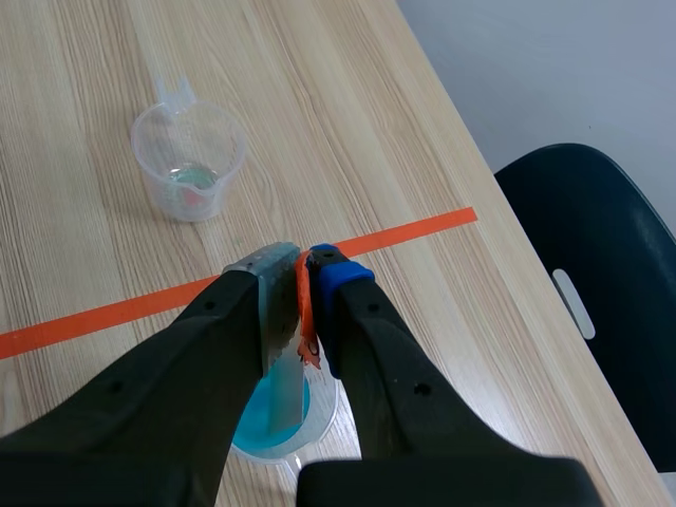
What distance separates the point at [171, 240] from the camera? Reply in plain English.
It's 40.6 cm away.
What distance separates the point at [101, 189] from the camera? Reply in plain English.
It's 40.5 cm away.
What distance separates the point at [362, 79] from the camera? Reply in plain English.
It's 57.2 cm away.
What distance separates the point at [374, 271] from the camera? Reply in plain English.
It's 45.8 cm away.
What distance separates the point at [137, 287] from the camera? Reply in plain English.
It's 37.9 cm away.
